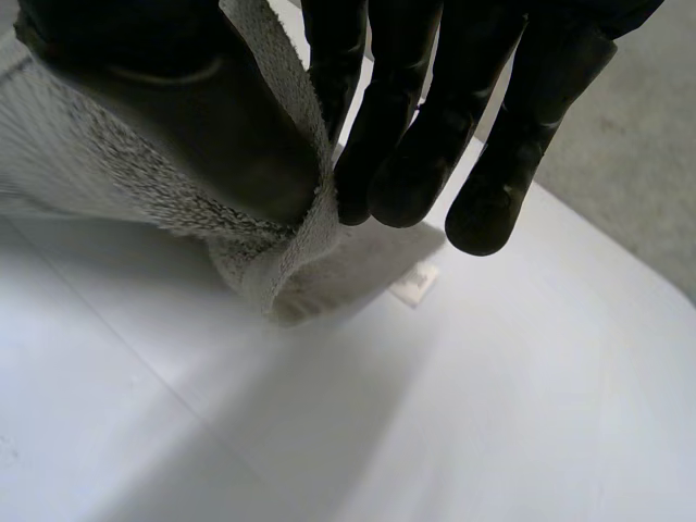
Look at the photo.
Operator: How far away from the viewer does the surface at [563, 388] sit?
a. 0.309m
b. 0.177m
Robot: a. 0.309m
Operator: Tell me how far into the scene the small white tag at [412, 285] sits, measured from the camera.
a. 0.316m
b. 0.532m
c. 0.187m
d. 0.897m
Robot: a. 0.316m
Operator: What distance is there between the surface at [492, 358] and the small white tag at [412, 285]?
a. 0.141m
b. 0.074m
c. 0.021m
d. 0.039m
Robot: b. 0.074m
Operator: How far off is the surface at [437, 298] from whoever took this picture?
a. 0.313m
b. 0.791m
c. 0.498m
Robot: a. 0.313m
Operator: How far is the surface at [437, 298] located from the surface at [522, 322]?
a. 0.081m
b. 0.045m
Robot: a. 0.081m
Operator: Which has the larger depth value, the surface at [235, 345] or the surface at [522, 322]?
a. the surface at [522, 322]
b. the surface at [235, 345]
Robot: a. the surface at [522, 322]
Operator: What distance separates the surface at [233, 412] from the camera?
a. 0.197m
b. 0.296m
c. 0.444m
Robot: a. 0.197m
